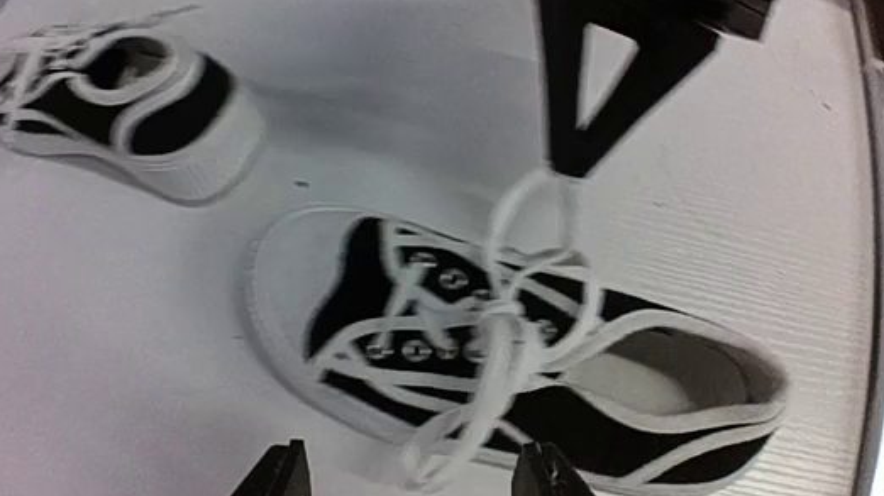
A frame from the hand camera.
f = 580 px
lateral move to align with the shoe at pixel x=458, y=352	right 0.016 m
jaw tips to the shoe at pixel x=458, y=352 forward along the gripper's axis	0.118 m
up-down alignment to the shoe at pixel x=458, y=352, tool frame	down 0.082 m
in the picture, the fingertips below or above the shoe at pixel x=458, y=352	below
